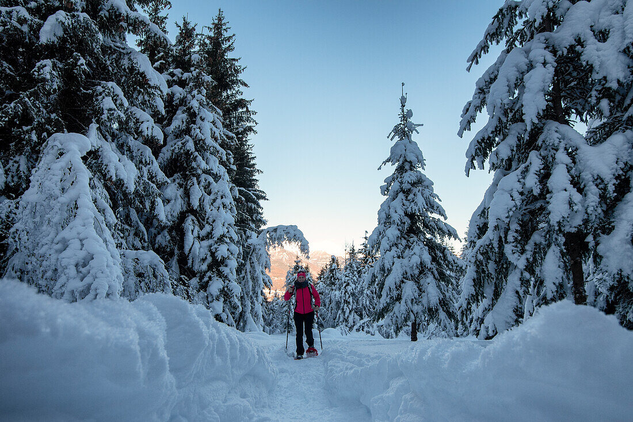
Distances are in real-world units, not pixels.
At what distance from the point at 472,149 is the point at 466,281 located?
2.94m

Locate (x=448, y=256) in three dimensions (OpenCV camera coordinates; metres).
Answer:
(5.56, 1.93, 12.24)

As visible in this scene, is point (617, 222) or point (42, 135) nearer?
point (617, 222)

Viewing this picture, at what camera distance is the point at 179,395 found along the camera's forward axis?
8.40 ft

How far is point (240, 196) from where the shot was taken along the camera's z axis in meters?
15.1

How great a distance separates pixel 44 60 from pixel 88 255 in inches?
166

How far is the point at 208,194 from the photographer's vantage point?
36.5 ft

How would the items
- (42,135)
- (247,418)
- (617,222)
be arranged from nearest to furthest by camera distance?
(247,418) < (617,222) < (42,135)

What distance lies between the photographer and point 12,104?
5.38 m

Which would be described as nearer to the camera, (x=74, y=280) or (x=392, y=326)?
(x=74, y=280)

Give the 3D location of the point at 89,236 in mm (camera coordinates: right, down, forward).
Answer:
(-3971, 438, 5086)

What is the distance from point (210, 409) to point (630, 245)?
5.92 m

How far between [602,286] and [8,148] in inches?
454

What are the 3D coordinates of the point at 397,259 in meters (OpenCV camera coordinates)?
(3.40, 2.00, 12.13)

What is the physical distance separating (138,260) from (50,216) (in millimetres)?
2379

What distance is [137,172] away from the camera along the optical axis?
7383 millimetres

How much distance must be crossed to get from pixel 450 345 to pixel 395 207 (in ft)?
32.7

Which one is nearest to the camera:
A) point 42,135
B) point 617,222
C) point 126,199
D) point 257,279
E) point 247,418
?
point 247,418

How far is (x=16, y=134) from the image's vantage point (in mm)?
5672

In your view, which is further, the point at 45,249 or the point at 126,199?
the point at 126,199

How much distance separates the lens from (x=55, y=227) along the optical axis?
512 cm

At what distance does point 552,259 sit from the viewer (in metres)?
5.21

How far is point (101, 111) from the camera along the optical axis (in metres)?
6.71
